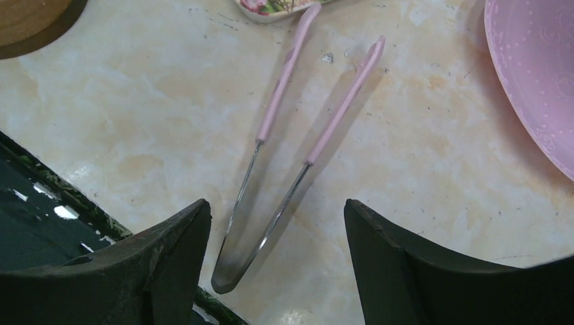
So which is further, point x=75, y=59 or point x=399, y=101? Answer in JSON. Answer: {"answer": "point x=399, y=101"}
So which is further, point x=485, y=147 or point x=14, y=144? Answer in JSON. Answer: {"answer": "point x=485, y=147"}
So which is further, point x=27, y=81 or the marbled table at x=440, y=224? Answer in JSON. Answer: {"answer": "marbled table at x=440, y=224"}
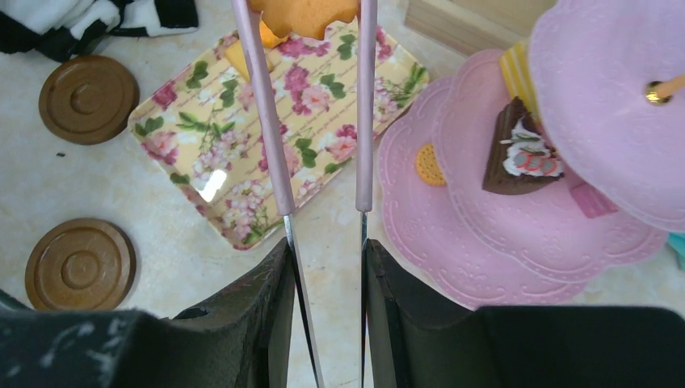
So which is further, the brown cake slice at x=517, y=153 or point x=30, y=274? Answer in JSON. Answer: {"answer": "point x=30, y=274"}
So which is further, point x=418, y=131 or point x=452, y=127? Answer in JSON. Answer: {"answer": "point x=418, y=131"}
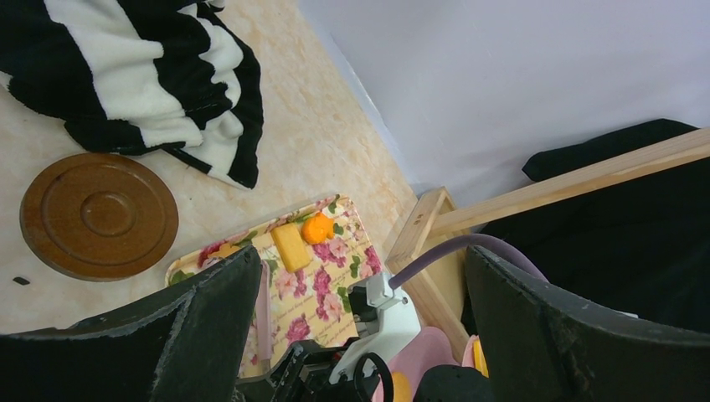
So which is further, point x=331, y=121 or the orange pastry at x=316, y=228? Answer in JSON. Answer: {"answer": "point x=331, y=121"}
So which is further, point x=232, y=328 or the yellow pastry at x=290, y=245? Answer in JSON. Answer: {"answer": "yellow pastry at x=290, y=245"}
